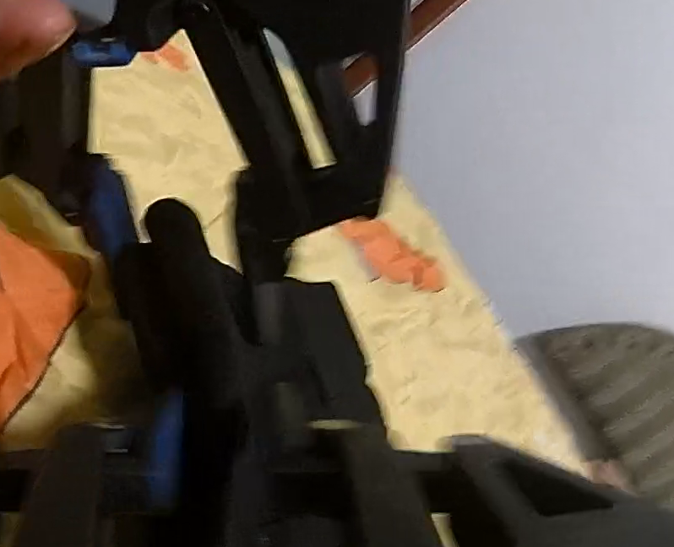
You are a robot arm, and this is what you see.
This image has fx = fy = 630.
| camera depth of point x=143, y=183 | 25.7 centimetres |
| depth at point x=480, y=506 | 7.6 centimetres |
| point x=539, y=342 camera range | 127.1 centimetres |
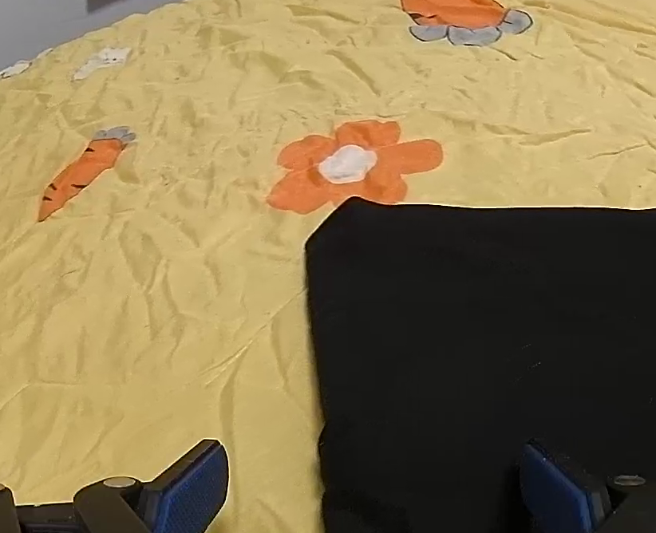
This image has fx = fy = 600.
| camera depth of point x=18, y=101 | 51.7 centimetres |
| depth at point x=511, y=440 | 15.8 centimetres |
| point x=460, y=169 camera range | 29.0 centimetres |
